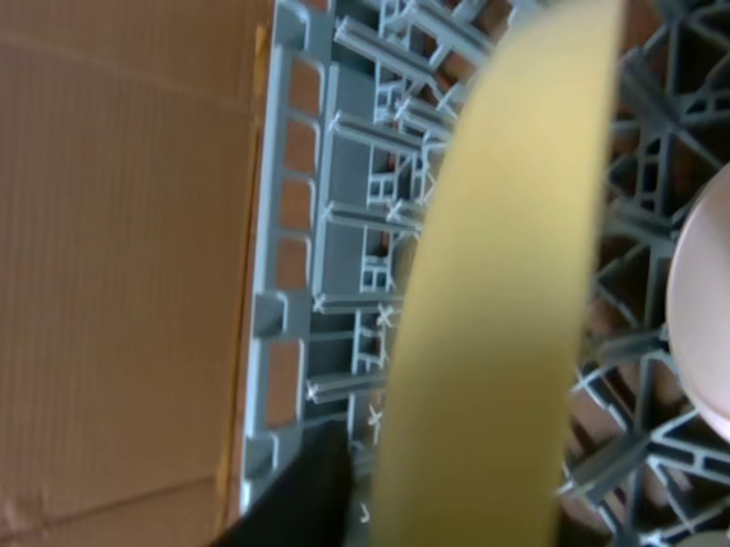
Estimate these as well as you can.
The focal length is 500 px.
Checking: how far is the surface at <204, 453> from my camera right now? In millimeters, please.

Approximately 526 millimeters.

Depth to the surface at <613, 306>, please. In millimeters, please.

Approximately 248 millimeters.

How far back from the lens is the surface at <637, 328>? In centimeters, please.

Approximately 23.2 centimeters.

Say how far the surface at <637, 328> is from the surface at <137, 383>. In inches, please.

Approximately 16.7 inches.

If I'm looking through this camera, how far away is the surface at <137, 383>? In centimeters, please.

Approximately 47.0 centimeters.

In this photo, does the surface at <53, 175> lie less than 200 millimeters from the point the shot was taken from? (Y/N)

N.

